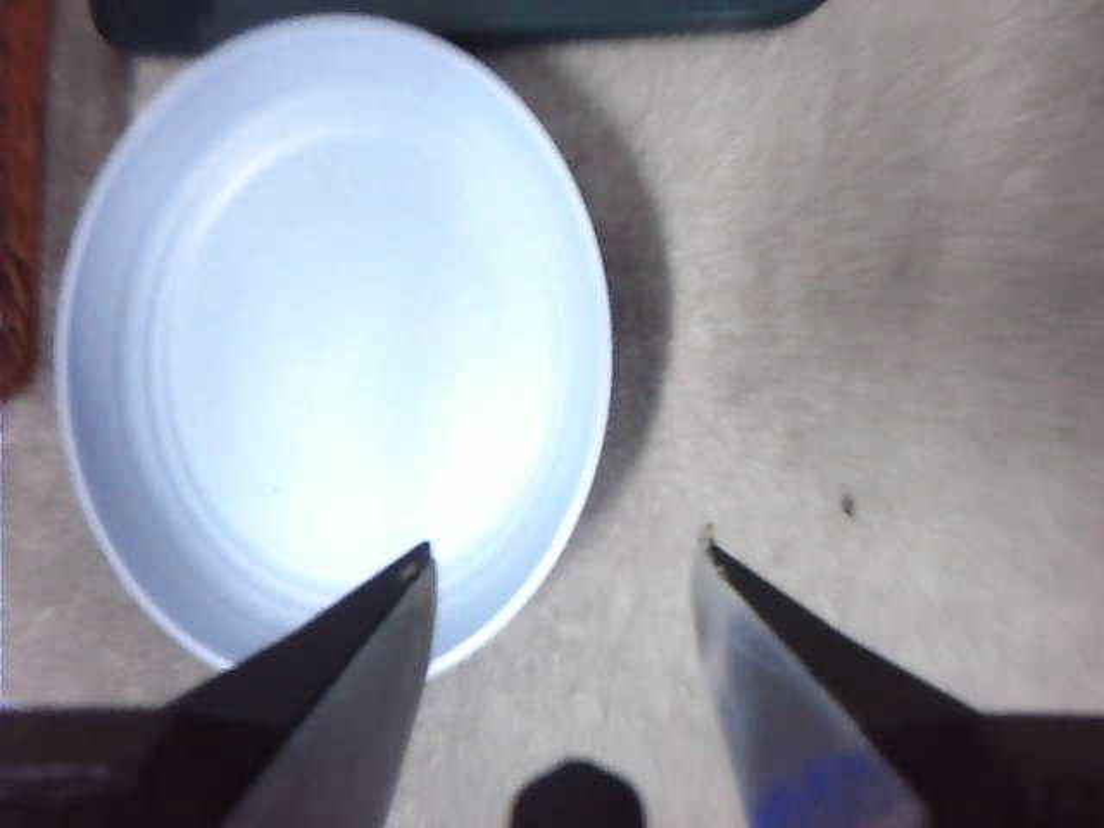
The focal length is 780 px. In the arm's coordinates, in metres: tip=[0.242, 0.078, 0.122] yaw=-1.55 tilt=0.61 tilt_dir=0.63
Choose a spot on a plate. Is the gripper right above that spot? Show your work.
Plate: at (326, 326)
Where the gripper would land: (702, 561)
Gap right in the picture ≈ -0.126 m
Gap up in the picture ≈ 0.075 m
Picture right, in the arm's axes = (cos(yaw), sin(yaw)) = (cos(-1.55), sin(-1.55)) = (0.021, -1.000)
Picture up, in the arm's axes = (-sin(yaw), cos(yaw)) = (1.000, 0.021)
Move = gap right × picture right + gap up × picture up = -0.126 × (0.021, -1.000) + 0.075 × (1.000, 0.021) = (0.072, 0.128) m
New position = tip + move = (0.242, 0.078) + (0.072, 0.128) = (0.314, 0.206) m
Distance to move = √(0.072² + 0.128²) = 0.147 m
Lined up (within 0.02 m)? 0.147 ≥ 0.02, so no
